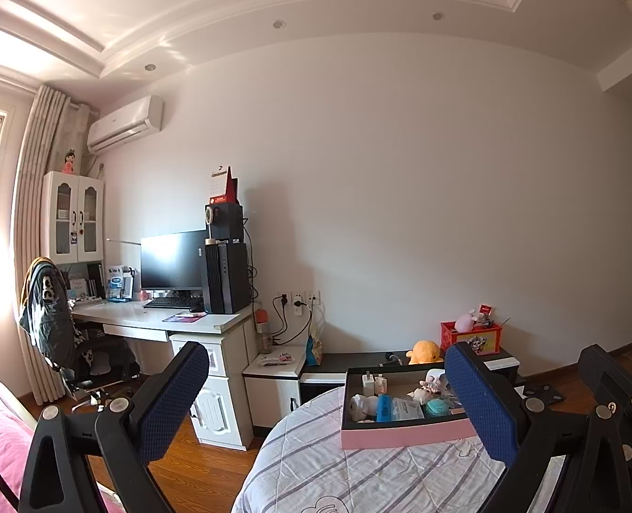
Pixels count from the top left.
Which is farther from the spot the photo was taken from, point (x=283, y=261) or the white desk at (x=163, y=327)?
point (x=283, y=261)
Need depth of point (x=274, y=17) from the camera. In centimetres, please.
about 139cm
What distance separates the white desk at (x=163, y=327) from point (x=237, y=288)? In centimetres, please.
about 46cm
What depth does the camera see point (x=286, y=220) at? In centimetres, please.
about 172cm
Quick one: depth of point (x=340, y=298)? In centimetres, please.
about 168cm
